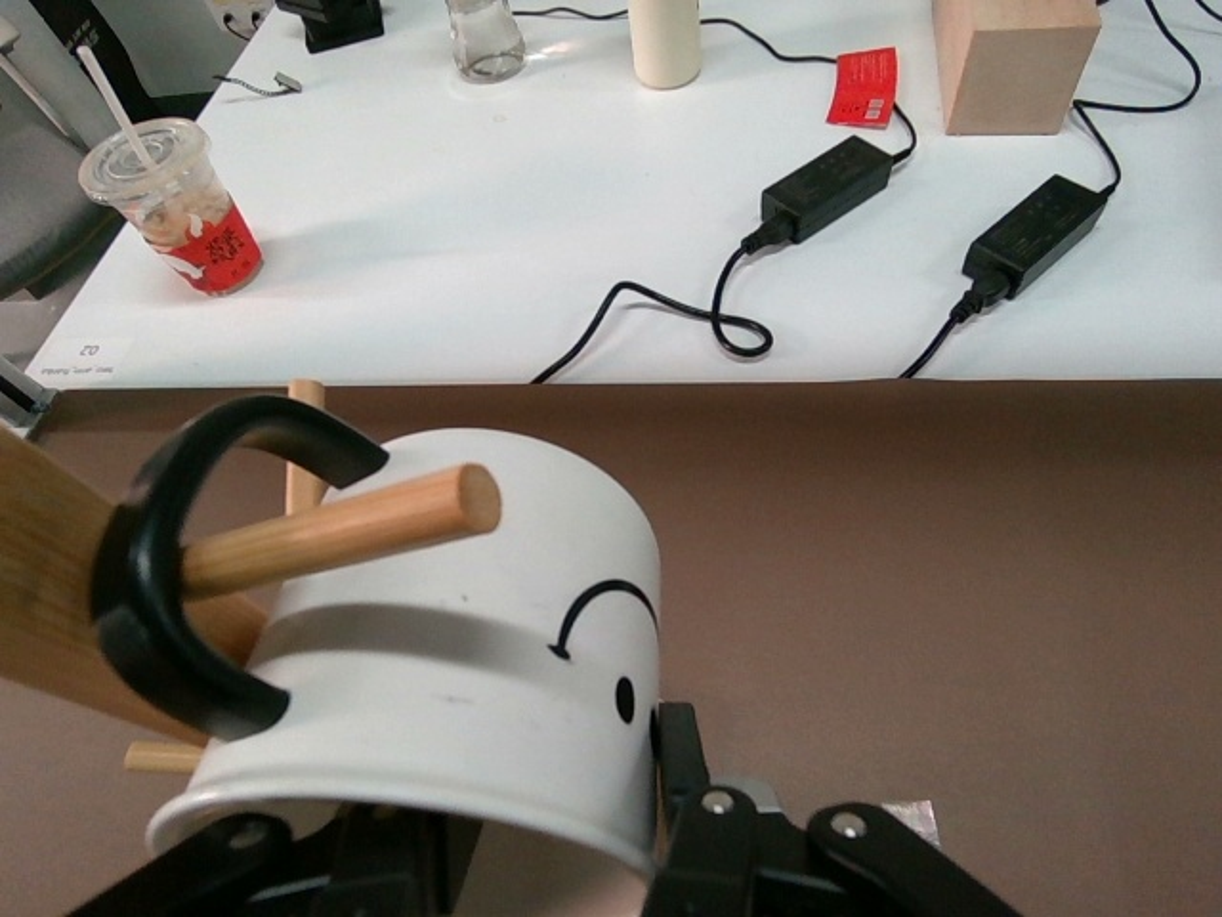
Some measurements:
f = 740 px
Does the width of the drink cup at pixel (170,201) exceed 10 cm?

No.

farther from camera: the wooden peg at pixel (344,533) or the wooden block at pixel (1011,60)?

The wooden block.

